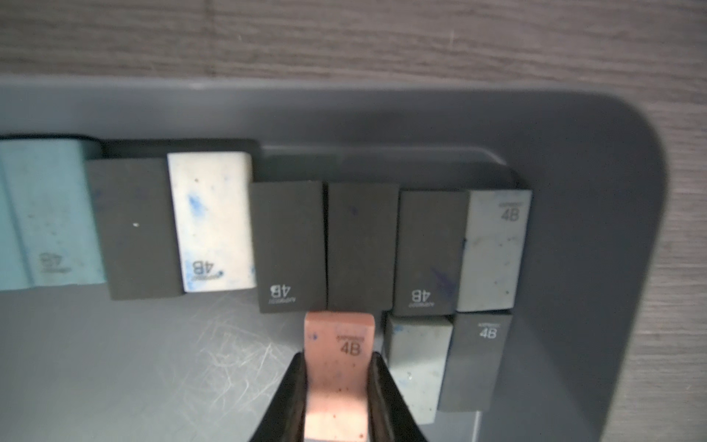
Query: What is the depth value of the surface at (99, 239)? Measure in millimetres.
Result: 81 millimetres
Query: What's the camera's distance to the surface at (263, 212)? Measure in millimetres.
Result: 83 millimetres
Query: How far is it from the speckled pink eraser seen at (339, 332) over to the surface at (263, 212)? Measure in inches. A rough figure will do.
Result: 2 inches
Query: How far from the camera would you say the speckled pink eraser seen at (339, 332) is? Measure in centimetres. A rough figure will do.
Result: 8 centimetres
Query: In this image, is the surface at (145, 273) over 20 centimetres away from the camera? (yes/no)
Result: no
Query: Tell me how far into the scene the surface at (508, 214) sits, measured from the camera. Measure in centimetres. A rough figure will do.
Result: 9 centimetres
